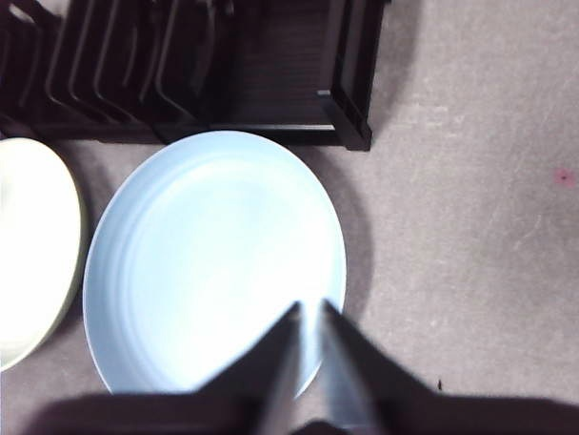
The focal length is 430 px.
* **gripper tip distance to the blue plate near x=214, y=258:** 7.7 inches
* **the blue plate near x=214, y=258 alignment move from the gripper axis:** 2.8 inches left; 2.5 inches down
